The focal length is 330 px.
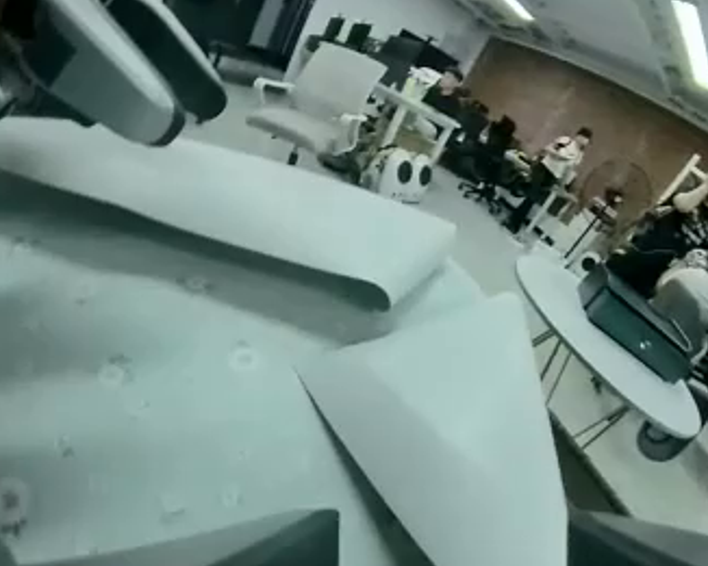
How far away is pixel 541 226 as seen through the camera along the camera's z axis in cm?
427.9

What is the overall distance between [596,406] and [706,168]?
364.6 cm

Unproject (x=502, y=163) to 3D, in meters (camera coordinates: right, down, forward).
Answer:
(1.911, -1.699, 4.118)

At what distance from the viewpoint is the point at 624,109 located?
10.880ft

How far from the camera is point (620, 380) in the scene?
1.128 feet

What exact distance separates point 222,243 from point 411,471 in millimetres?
252

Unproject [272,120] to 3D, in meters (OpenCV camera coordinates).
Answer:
(-0.440, -0.836, 1.713)

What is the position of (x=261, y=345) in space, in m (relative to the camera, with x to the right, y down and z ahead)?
(-0.064, 0.041, 0.225)

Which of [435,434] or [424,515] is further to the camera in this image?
[435,434]

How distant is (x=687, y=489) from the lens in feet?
3.42

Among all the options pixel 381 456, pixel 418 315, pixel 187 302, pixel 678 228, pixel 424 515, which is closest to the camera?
pixel 424 515

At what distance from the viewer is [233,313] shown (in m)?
0.24

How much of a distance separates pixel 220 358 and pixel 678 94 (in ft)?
17.23

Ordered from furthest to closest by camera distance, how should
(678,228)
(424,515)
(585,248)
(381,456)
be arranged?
1. (585,248)
2. (678,228)
3. (381,456)
4. (424,515)

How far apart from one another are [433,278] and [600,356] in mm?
281

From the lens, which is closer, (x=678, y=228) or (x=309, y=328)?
(x=309, y=328)

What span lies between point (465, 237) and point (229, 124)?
233.0cm

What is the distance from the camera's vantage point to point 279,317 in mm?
253

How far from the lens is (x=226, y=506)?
0.13 m

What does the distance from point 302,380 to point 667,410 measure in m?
0.54

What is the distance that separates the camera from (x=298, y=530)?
66 mm

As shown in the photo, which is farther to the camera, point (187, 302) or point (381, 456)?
point (187, 302)

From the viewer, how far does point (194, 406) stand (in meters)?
0.17
